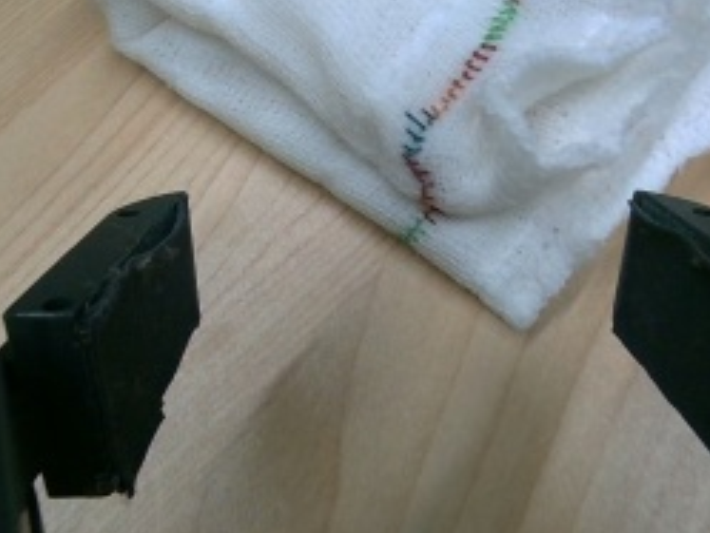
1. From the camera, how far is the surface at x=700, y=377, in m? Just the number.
0.082
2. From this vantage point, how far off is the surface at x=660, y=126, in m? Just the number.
0.130
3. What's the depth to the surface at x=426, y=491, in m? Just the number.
0.116
